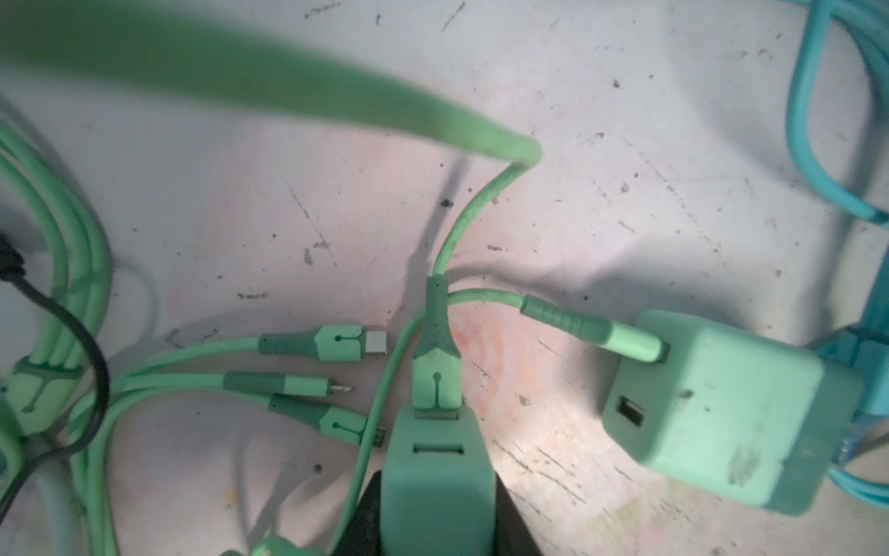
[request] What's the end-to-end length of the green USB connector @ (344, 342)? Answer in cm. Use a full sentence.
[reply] Lengthwise, the green USB connector @ (344, 342) comes in at around 4.0 cm.
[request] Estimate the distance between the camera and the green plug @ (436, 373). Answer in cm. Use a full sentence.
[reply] Along the camera's viewing axis, the green plug @ (436, 373) is 9.1 cm out.
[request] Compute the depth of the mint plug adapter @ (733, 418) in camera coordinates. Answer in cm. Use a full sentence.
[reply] The distance from the camera to the mint plug adapter @ (733, 418) is 7.7 cm.
